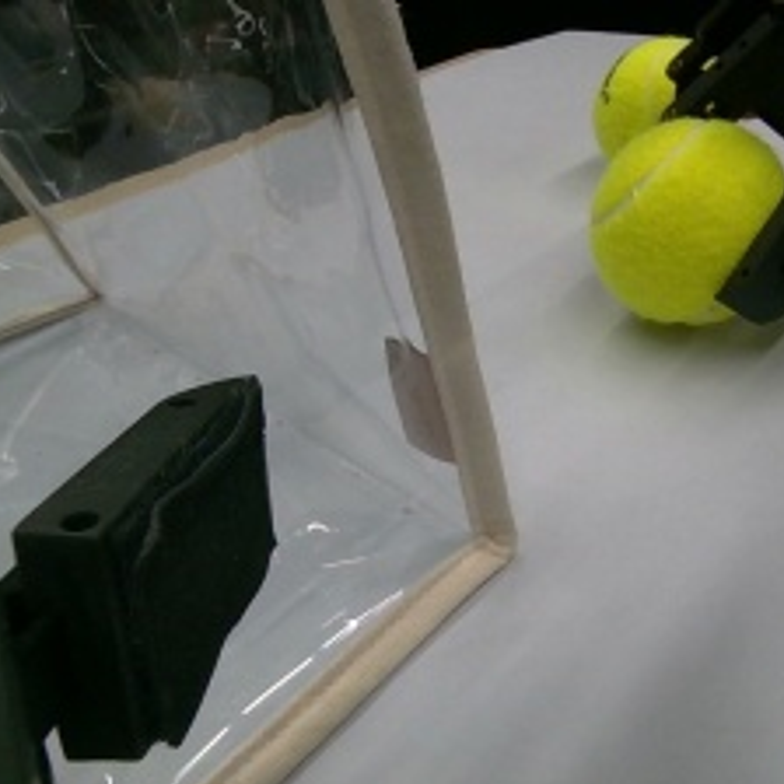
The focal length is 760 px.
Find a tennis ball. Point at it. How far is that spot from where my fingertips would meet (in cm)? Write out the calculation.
Where the fingertips would meet: pixel (572, 434), depth ≈ 11.2 cm
Tennis ball: pixel (691, 187), depth ≈ 23.3 cm
Ahead = object depth - fingertip depth = 23.3 - 11.2 = 12.1 cm
Right of the fingertips ≈ 4.7 cm
Down from the fingertips ≈ -7.4 cm
Straight-line distance = sqrt(ahead^2 + right^2 + down^2) = sqrt(12.1^2 + 4.7^2 + (-7.4)^2) = 14.9 cm
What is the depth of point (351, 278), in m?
0.183
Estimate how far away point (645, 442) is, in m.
0.232
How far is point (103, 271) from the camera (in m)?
0.320
